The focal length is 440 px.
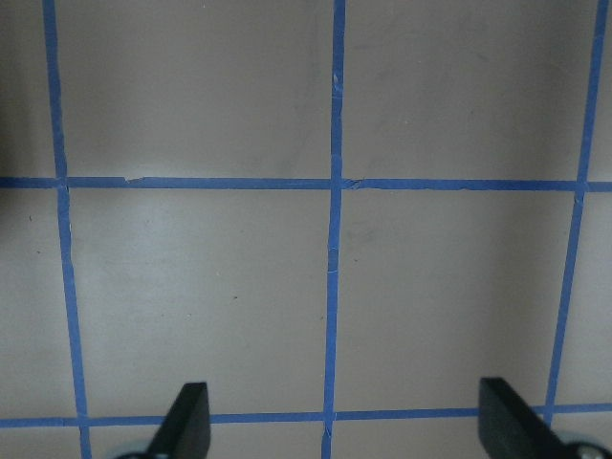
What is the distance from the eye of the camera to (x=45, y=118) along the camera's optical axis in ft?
1.266

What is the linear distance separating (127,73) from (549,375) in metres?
0.511

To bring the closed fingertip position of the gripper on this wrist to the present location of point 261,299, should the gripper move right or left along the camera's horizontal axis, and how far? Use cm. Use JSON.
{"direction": "left", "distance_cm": 5.7}

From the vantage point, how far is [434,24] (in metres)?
0.393

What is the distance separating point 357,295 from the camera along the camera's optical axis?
43.8 cm

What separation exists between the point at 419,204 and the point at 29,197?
1.172ft

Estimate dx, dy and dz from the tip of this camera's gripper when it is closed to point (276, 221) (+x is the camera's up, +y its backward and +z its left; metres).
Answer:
(0.065, -0.258, 0.041)

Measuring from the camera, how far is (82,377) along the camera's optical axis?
436 mm

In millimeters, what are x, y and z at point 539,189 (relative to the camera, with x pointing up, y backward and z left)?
(38, -429, -224)

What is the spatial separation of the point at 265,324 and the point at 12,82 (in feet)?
1.017

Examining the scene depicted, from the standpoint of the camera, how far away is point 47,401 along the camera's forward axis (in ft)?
1.438

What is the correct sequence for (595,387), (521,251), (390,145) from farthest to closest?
(595,387)
(521,251)
(390,145)

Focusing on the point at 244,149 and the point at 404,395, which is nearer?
the point at 244,149

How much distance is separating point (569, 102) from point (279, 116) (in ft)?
0.887

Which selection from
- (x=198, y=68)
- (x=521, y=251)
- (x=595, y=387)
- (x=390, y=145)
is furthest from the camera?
(x=595, y=387)

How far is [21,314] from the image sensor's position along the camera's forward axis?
0.419 meters

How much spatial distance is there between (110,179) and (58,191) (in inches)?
1.87

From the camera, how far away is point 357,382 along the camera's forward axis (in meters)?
0.457

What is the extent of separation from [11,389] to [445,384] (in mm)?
435

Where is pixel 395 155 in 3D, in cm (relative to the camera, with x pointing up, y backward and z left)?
(6.9, -41.3, -8.1)

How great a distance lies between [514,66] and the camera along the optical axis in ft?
1.326

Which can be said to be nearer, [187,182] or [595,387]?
[187,182]

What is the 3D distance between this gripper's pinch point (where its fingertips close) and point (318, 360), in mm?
299

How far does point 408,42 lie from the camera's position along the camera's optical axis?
394 millimetres

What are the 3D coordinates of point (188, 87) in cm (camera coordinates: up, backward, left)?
(12.4, -38.9, 10.4)

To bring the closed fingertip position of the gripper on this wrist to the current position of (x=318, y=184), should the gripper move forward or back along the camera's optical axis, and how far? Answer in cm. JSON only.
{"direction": "forward", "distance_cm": 25.4}

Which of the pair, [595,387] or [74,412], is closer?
[74,412]
